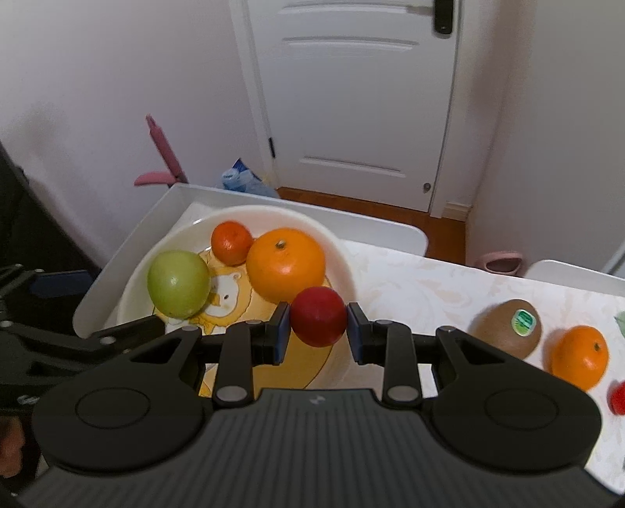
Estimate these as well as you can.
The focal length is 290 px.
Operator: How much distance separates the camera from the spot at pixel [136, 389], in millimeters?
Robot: 51 millimeters
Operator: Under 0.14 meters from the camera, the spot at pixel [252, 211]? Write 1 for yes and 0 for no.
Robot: 0
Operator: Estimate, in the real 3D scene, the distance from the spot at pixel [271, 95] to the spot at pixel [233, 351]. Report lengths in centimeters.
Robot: 120.3 centimeters
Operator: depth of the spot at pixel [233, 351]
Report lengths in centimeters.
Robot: 7.7 centimeters
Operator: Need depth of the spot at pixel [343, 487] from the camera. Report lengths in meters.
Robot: 0.033 meters
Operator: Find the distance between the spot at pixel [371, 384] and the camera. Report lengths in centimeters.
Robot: 18.8 centimeters
